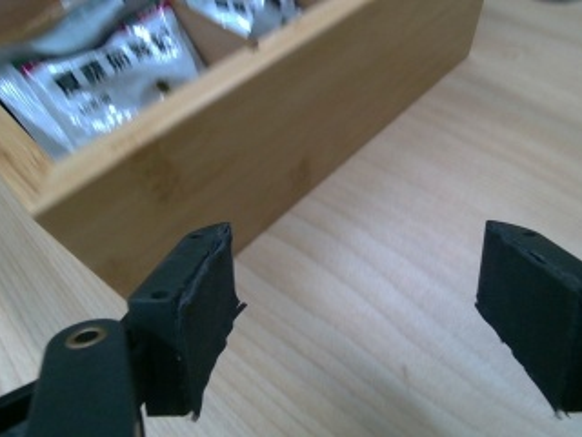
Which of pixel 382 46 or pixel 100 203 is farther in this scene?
pixel 382 46

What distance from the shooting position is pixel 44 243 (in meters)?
0.188

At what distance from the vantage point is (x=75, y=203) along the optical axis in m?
0.105

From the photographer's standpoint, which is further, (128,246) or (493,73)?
(493,73)

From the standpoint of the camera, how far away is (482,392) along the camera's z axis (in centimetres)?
12.9

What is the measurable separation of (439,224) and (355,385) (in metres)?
0.077

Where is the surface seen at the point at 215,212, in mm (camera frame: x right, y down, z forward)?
(-27, -2, 146)

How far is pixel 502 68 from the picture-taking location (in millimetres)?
224

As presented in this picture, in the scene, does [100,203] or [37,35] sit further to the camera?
[37,35]

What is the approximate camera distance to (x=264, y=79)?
0.417 feet

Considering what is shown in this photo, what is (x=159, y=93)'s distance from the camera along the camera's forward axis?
0.484 feet

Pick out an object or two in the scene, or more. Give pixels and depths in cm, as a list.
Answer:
- silver sachet [104, 82]: 14.2 cm

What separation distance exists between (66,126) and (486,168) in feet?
0.575

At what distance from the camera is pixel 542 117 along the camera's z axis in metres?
0.197

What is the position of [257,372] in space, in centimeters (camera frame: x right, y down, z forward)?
(-1.2, 5.5, 14.3)

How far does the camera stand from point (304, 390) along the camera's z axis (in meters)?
0.138

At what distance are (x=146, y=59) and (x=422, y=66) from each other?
5.25 inches

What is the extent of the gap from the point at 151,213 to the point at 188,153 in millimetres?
22
